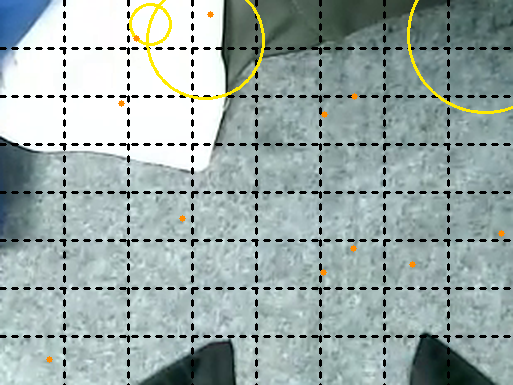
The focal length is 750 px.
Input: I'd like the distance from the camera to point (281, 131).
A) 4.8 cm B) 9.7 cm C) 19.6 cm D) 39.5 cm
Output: C
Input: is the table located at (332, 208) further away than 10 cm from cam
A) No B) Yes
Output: B
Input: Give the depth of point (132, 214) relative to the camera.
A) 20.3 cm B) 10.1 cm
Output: A
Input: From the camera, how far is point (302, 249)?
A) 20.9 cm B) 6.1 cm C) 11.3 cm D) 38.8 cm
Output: A
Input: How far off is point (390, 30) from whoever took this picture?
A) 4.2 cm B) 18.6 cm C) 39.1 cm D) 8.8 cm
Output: B
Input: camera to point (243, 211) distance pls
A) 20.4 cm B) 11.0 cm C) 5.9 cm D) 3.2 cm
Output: A
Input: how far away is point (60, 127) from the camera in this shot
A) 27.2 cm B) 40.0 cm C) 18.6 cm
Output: C
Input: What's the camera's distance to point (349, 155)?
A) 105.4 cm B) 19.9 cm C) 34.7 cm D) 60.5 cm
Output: B
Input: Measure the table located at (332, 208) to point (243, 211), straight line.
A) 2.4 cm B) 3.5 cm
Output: A
